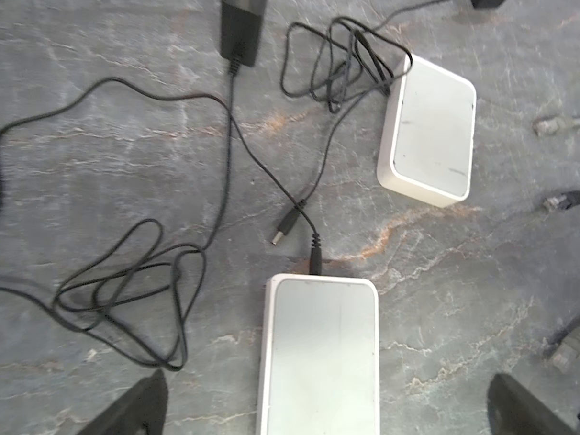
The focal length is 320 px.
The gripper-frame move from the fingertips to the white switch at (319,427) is 0.003 m to the right, 0.093 m down and 0.050 m forward.
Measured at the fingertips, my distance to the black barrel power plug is 0.122 m.
